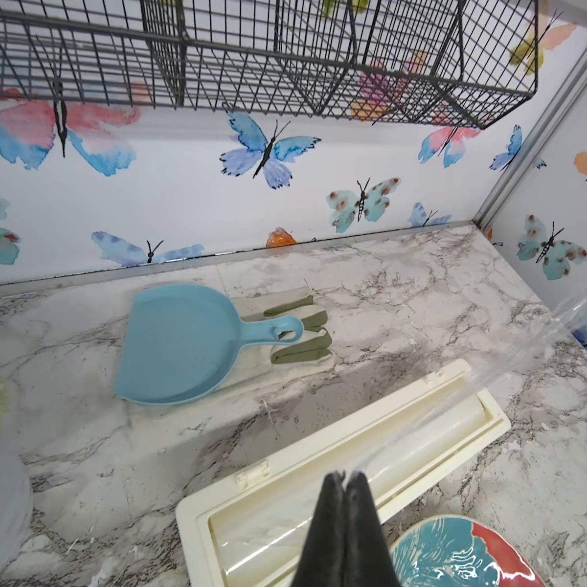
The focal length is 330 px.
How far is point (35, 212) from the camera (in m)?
0.370
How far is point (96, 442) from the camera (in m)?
0.328
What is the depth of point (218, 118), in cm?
38.9
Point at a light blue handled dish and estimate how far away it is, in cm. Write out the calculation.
Position in the image: (188, 335)
Edges: (200, 397), (222, 294)
Size in the image = sqrt((222 - 200)^2 + (397 - 294)^2) = 105 px
Actual size ≈ 12.5 cm
Distance = focal length * actual size / size in the image = 330 * 12.5 / 105 = 39.3 cm
